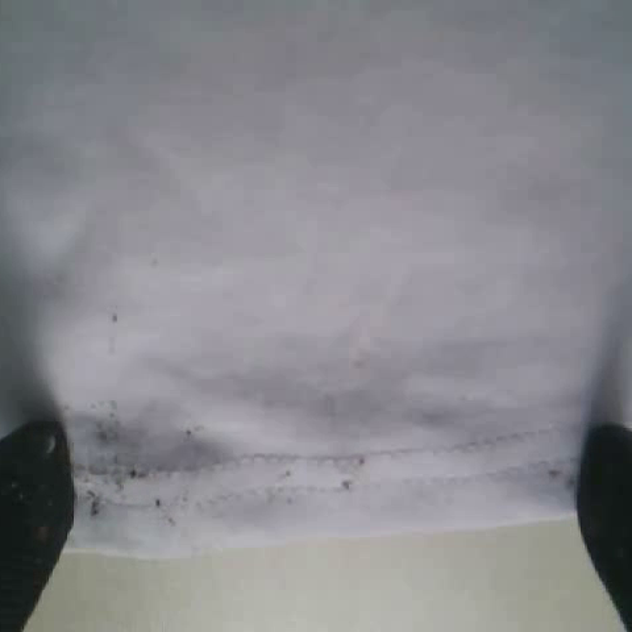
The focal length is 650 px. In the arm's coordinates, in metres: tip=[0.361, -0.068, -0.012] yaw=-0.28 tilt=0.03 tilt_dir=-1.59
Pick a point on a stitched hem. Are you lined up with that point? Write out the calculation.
Stitched hem: pixel (341, 481)
Spot straight below the gripper: (322, 459)
Error right in the picture ≈ 0.004 m
Error up in the picture ≈ -0.005 m
Picture right, in the arm's axes = (cos(yaw), sin(yaw)) = (cos(-0.28), sin(-0.28)) = (0.961, -0.276)
Picture up, in the arm's axes = (-sin(yaw), cos(yaw)) = (0.276, 0.961)
Move = error right × picture right + error up × picture up = 0.004 × (0.961, -0.276) + (-0.005) × (0.276, 0.961) = (0.002, -0.006) m
Target = tip + move = (0.361, -0.068) + (0.002, -0.006) = (0.363, -0.074) m
Length of the move = √(0.002² + (-0.006)²) = 0.006 m
Lined up (within 0.02 m)? 0.006 < 0.02, so yes
